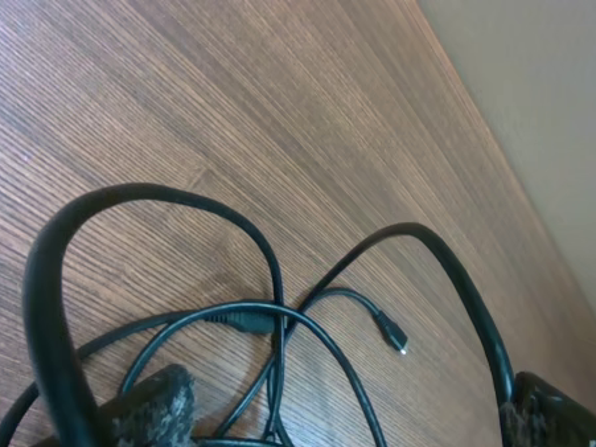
Looking through the camera, the small plug located at (395, 336) is about 0.361 m away.
The sideways correction needed to align the end effector with the small plug located at (395, 336) is 0.034 m right.
